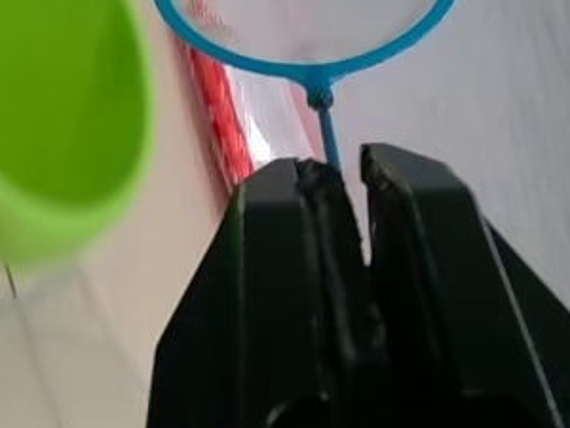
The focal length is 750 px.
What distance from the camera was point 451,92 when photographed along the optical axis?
2.079ft

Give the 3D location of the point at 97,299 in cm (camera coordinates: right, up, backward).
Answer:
(-8.2, -3.7, -32.6)

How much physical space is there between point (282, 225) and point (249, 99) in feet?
1.275

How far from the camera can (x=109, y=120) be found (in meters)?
0.222

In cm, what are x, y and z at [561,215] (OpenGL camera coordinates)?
(23.6, -0.1, -64.1)

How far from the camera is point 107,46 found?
22.8cm

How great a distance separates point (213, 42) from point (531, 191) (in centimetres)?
52.1

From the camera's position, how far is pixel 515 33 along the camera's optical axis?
0.624m

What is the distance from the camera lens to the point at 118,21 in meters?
0.227

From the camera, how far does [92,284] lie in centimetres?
32.3

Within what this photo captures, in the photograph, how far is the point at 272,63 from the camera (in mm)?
169

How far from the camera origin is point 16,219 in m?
0.169

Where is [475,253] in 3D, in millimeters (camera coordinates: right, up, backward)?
(17, -4, -68)

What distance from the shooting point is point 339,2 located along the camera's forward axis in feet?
0.593
